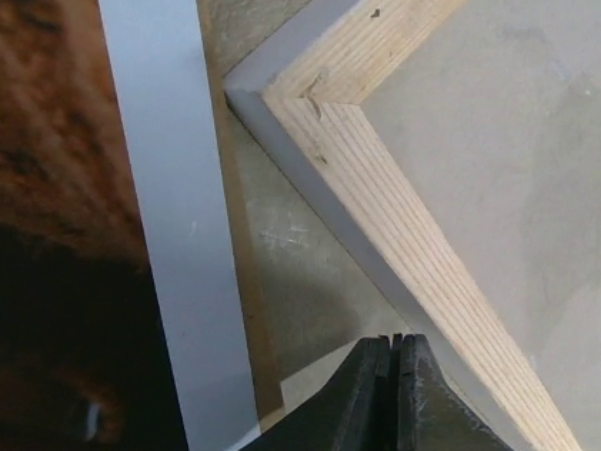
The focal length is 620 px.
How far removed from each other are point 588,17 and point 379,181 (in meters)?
0.095

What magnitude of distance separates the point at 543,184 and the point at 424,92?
0.180 ft

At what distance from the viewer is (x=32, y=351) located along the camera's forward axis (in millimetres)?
120

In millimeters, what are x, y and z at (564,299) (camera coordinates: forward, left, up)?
(195, -89, -25)

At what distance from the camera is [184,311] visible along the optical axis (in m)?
0.132

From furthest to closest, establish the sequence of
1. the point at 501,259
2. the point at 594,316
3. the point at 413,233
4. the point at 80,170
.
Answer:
1. the point at 594,316
2. the point at 501,259
3. the point at 413,233
4. the point at 80,170

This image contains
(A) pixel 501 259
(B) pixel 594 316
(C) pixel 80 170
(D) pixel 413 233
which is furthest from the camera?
(B) pixel 594 316

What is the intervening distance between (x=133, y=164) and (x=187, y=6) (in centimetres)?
3.0

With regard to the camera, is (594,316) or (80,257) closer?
(80,257)

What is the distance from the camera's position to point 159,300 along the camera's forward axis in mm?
129

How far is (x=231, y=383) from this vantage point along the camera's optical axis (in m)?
0.141

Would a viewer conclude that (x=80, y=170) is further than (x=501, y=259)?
No

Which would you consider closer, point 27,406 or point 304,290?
point 27,406

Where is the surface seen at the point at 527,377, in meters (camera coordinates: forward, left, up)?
(0.175, -0.068, -0.046)

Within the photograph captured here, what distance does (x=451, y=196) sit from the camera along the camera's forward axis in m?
0.162

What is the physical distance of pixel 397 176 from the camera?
0.132m

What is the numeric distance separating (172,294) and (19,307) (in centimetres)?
2.6

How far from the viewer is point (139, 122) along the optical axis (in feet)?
0.392

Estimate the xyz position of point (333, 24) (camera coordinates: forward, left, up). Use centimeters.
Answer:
(11.9, -0.7, 3.8)

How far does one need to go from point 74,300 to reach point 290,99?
0.054 m

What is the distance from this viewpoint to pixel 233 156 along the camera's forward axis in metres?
0.132

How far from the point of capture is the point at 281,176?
0.453 feet
